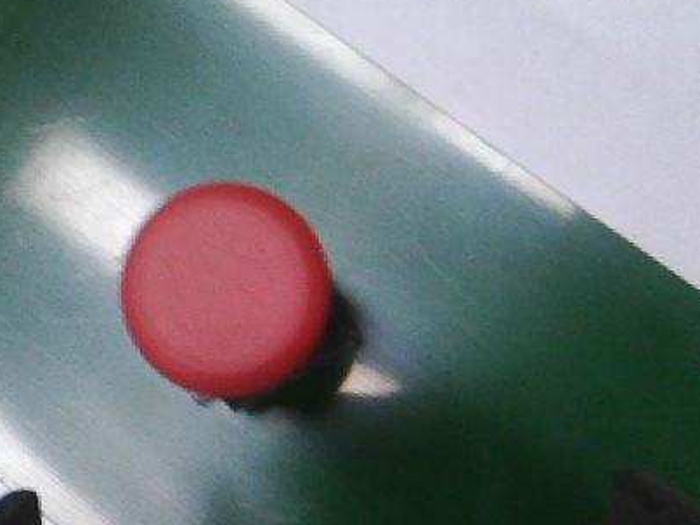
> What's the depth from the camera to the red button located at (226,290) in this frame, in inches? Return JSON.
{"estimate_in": 5.4}
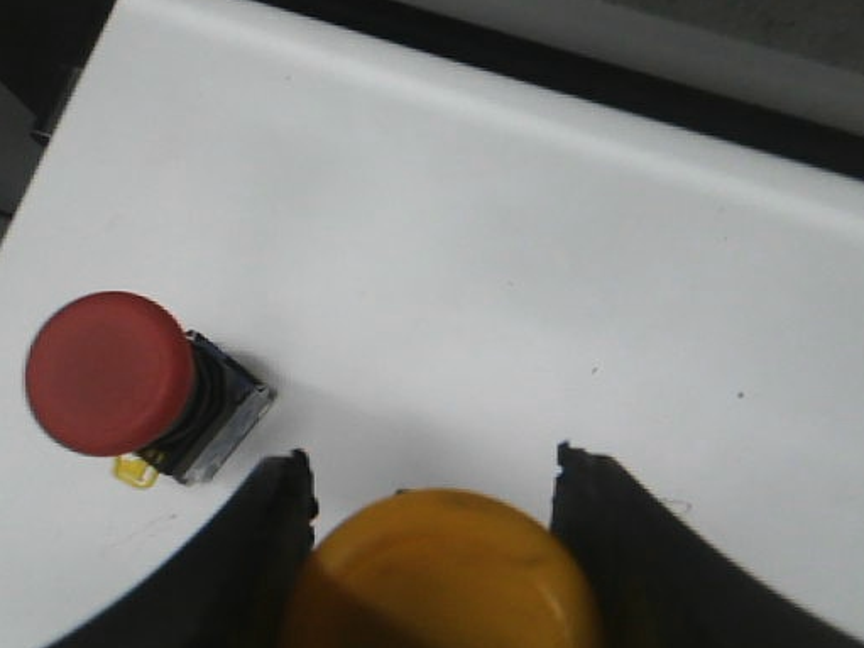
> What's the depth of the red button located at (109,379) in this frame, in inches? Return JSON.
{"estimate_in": 7.4}
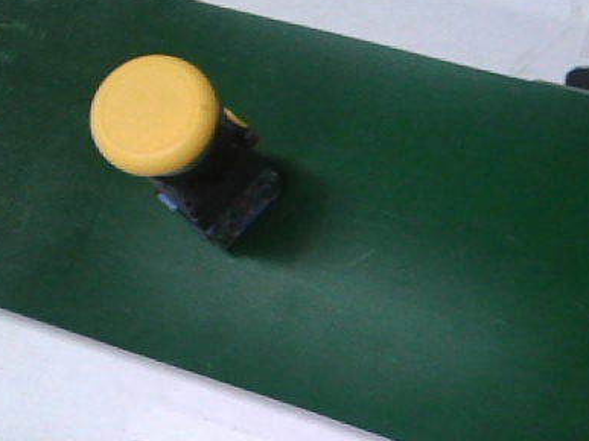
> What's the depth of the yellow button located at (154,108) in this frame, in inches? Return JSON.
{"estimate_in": 8.1}
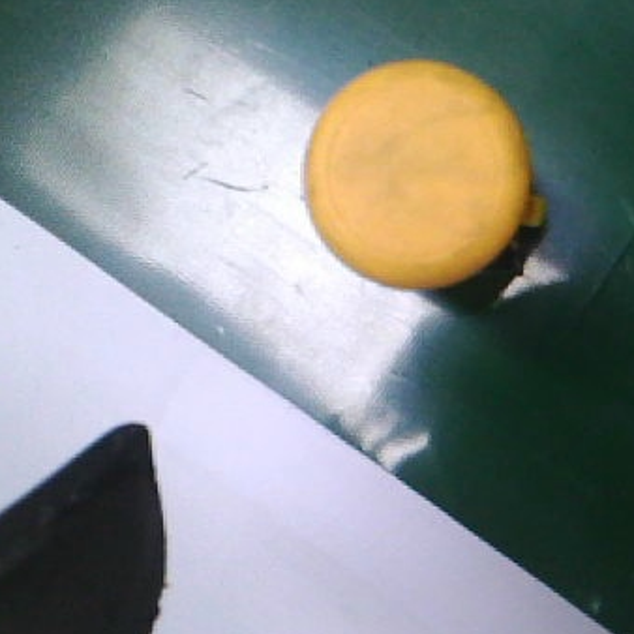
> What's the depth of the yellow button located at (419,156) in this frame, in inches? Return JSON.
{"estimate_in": 5.2}
